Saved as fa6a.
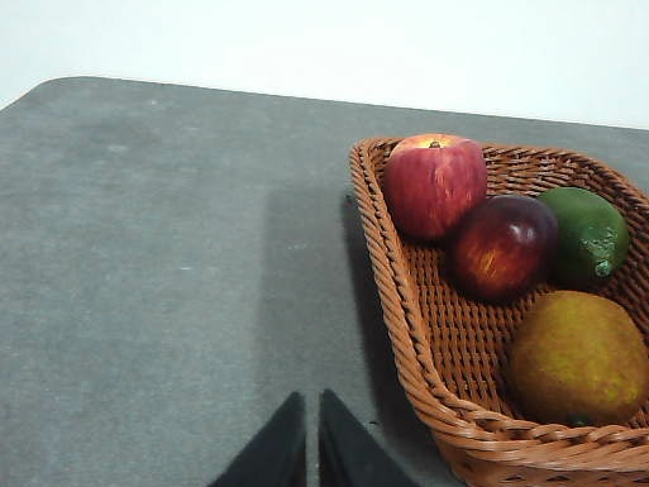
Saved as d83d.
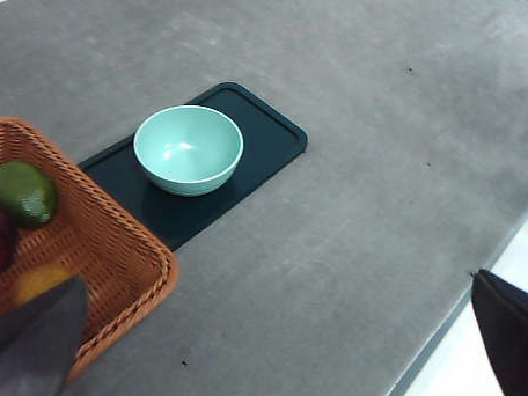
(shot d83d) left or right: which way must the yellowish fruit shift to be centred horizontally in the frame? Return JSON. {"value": "right"}
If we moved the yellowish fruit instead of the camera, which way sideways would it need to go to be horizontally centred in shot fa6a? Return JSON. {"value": "left"}
